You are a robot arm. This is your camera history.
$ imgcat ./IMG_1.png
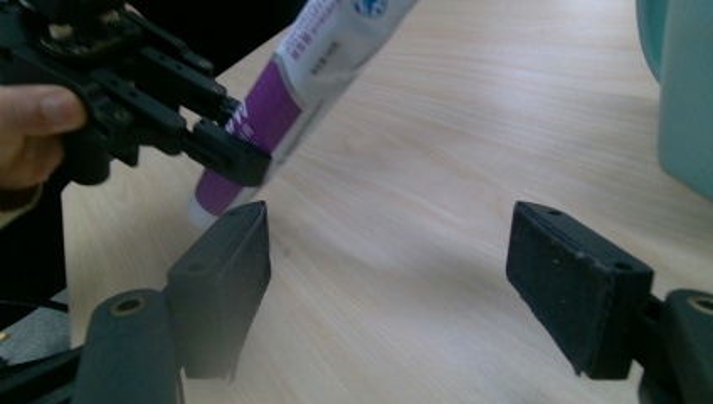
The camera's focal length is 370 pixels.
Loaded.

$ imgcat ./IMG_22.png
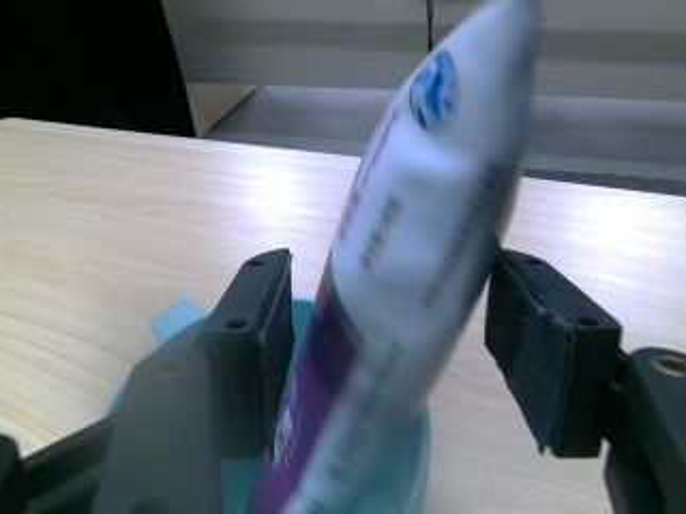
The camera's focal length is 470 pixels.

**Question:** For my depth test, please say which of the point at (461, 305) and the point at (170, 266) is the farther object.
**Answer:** point at (170, 266)

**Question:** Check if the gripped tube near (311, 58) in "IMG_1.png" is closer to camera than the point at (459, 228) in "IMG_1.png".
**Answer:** yes

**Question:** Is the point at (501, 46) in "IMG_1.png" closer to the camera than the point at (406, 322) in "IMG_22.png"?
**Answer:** no

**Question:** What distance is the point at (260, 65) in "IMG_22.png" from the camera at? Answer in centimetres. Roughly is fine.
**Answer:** 153

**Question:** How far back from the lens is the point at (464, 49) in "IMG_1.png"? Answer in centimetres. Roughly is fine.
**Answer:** 33

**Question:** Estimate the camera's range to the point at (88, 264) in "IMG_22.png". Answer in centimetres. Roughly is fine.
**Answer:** 34

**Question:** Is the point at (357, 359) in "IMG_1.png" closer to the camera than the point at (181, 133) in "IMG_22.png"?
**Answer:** yes

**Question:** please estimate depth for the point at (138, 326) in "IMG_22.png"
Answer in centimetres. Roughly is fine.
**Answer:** 29

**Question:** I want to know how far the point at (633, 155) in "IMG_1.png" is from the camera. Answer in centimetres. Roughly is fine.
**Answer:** 19

